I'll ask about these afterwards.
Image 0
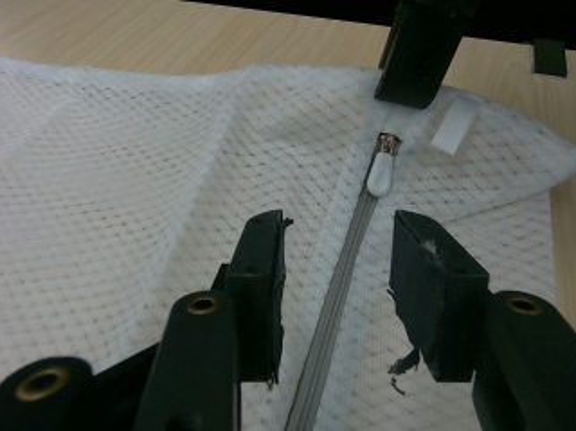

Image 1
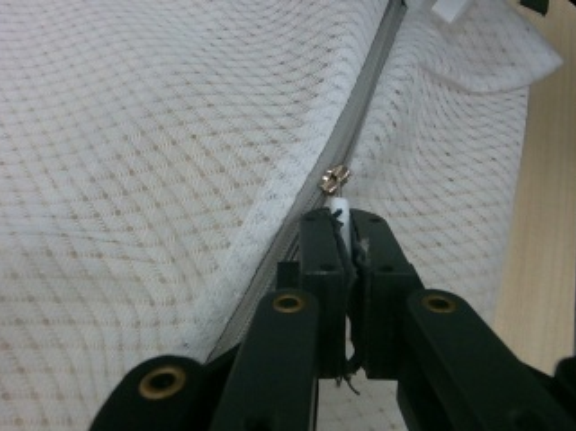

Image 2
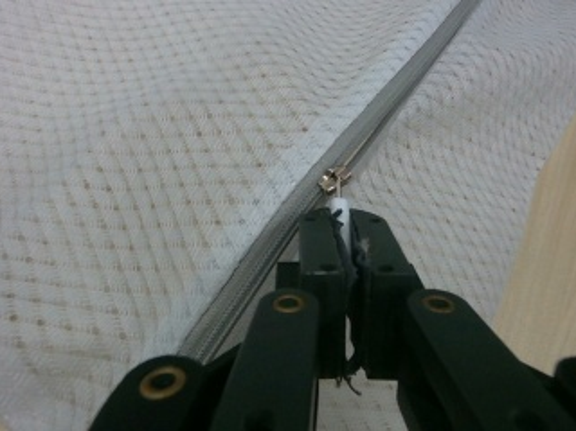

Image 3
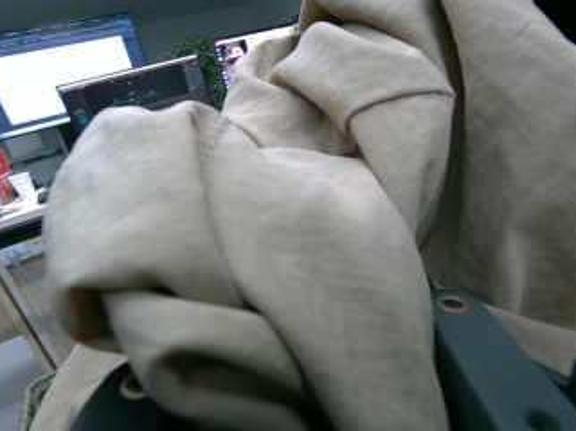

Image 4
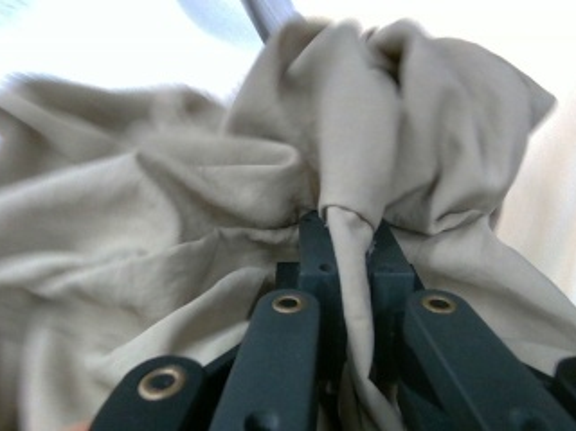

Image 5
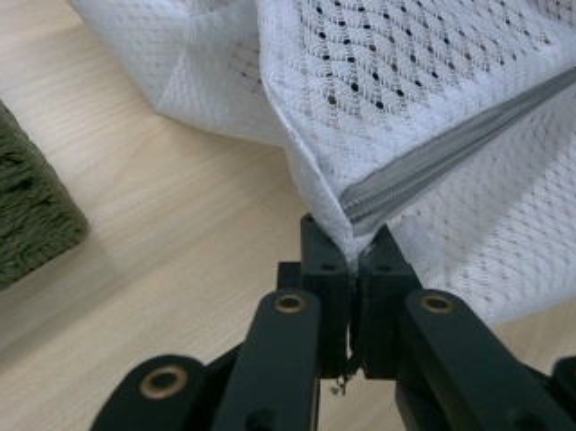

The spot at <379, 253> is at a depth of 8.9cm.
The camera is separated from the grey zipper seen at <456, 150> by 13.9cm.
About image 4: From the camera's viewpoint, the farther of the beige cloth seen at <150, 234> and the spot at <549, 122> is the spot at <549, 122>.
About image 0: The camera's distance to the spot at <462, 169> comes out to 18.7cm.
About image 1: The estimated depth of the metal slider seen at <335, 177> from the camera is 13.8cm.
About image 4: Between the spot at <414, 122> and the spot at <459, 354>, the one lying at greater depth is the spot at <414, 122>.
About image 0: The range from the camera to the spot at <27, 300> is 17.4cm.
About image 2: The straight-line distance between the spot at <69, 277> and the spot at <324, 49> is 14.1cm.
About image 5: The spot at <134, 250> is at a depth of 18.8cm.
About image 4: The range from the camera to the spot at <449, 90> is 9.3cm.
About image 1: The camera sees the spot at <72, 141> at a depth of 15.8cm.
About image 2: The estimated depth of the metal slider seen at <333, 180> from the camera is 12.9cm.
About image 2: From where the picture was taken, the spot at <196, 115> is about 15.2cm away.
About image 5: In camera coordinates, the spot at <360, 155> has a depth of 10.2cm.
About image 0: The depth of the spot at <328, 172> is 20.0cm.
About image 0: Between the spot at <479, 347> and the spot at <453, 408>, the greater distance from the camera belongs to the spot at <453, 408>.
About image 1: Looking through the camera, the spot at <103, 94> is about 16.9cm away.
